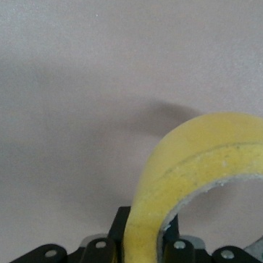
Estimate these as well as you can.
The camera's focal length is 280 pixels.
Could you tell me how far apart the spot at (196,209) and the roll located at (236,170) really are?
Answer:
Approximately 14.1 centimetres
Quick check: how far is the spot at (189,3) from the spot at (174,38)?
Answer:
Approximately 2.9 centimetres
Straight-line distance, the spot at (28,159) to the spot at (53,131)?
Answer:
Approximately 3.3 centimetres
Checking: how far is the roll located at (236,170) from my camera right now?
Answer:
Approximately 11.3 centimetres
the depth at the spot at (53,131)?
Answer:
Approximately 24.4 centimetres
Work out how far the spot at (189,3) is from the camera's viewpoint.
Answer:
Approximately 21.6 centimetres
